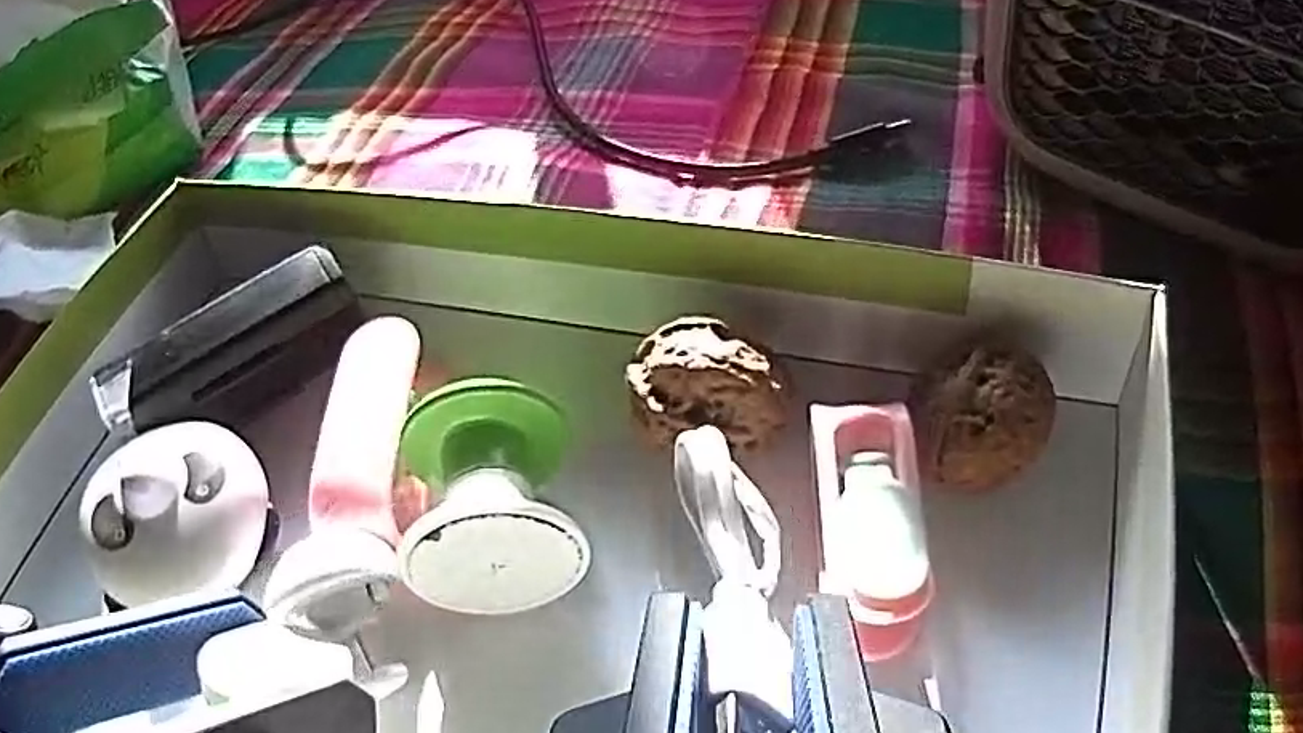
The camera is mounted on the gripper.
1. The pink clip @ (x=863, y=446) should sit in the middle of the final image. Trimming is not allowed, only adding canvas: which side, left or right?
right
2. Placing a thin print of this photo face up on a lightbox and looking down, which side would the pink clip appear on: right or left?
right
